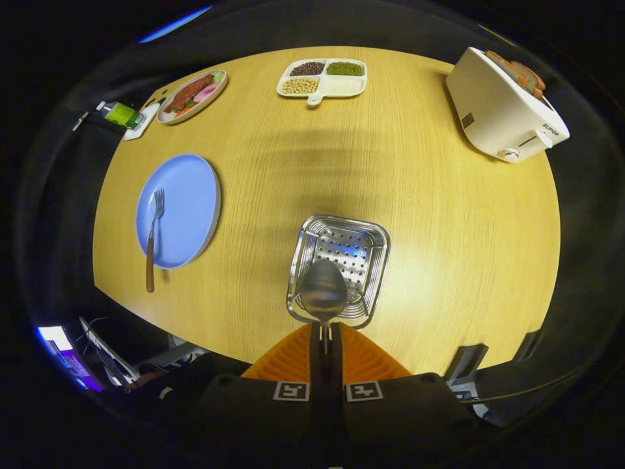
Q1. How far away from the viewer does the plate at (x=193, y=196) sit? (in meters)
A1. approximately 0.310 m

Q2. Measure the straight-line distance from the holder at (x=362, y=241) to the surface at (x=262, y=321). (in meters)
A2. approximately 0.197 m

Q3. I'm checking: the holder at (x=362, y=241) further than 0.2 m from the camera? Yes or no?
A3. yes

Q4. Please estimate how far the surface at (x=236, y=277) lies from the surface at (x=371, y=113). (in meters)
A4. approximately 0.355 m

